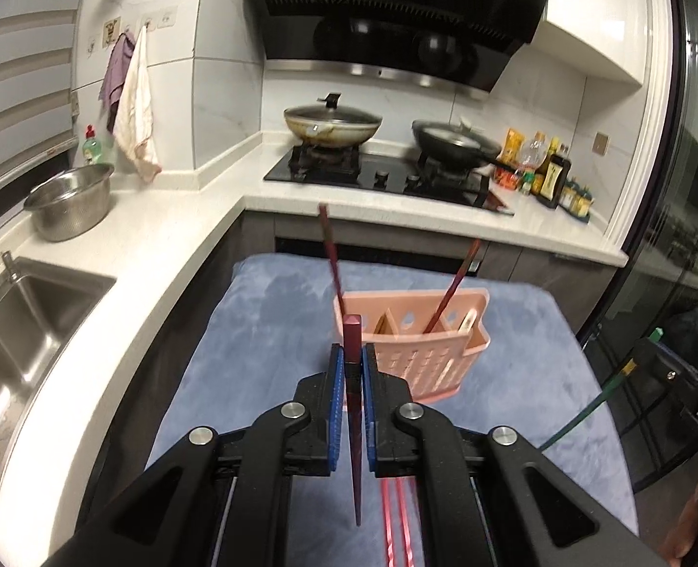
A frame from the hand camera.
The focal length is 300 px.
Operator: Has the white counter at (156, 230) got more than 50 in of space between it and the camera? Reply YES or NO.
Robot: NO
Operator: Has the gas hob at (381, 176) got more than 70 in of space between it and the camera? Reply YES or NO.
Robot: NO
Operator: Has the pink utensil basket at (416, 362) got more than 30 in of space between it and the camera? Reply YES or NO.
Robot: NO
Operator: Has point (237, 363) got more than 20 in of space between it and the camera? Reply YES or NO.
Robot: NO
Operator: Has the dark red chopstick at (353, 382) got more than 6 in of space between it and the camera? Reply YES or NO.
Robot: NO
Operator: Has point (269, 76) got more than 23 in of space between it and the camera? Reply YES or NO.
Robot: YES
